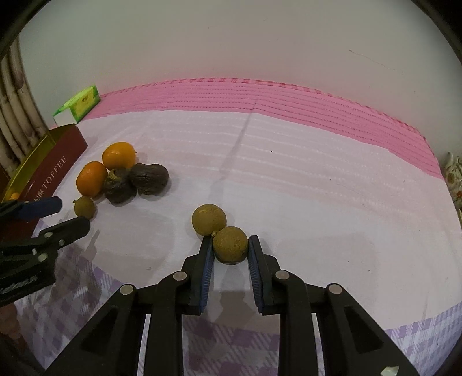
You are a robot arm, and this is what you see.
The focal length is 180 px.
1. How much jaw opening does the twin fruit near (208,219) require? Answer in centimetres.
Looks like 2.5 centimetres.
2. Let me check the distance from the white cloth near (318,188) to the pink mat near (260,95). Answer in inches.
Roughly 8.3 inches in a straight line.
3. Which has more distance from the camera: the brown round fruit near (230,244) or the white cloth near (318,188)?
That would be the white cloth.
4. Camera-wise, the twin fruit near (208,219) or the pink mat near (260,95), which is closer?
The closer one is the twin fruit.
